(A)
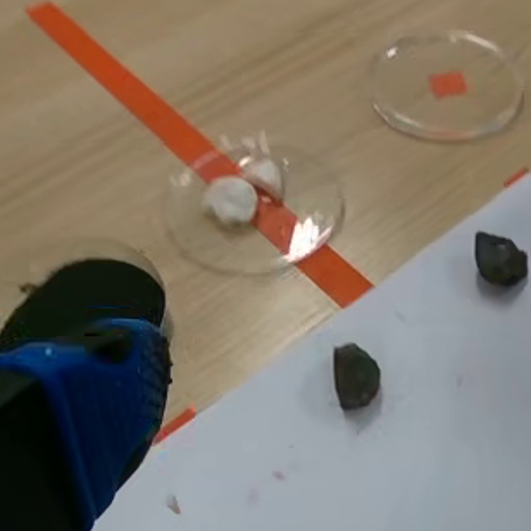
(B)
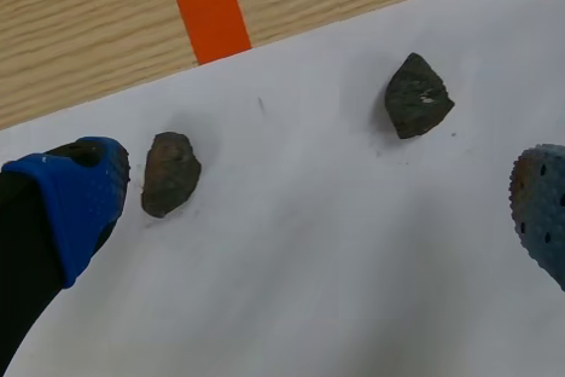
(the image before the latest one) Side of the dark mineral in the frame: right.
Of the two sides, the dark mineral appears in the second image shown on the right.
